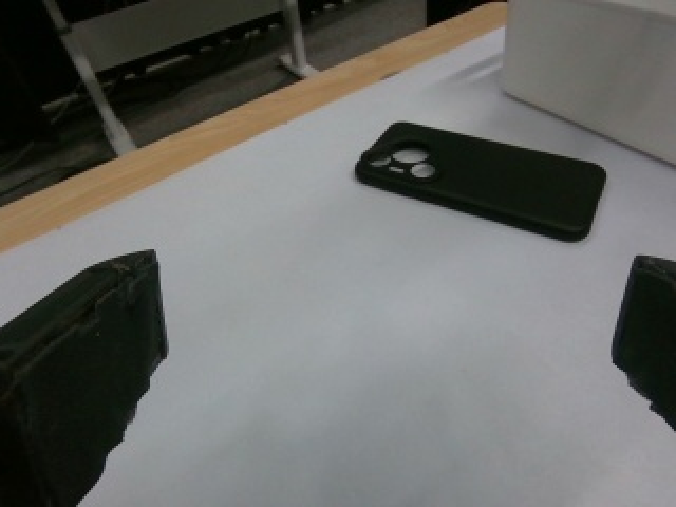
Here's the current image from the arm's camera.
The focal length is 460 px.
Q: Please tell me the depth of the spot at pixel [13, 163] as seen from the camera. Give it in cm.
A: I'd estimate 159.2 centimeters.
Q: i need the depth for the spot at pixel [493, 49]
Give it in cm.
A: Looks like 46.6 centimeters.
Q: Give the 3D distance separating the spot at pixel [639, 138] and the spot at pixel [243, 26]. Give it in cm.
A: That's roughly 204.8 centimeters.
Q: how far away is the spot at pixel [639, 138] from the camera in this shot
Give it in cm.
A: It's 32.1 centimeters away.
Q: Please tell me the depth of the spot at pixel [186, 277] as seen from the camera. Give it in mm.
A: Somewhere near 287 millimeters.
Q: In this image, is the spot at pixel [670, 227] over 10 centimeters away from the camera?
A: Yes.
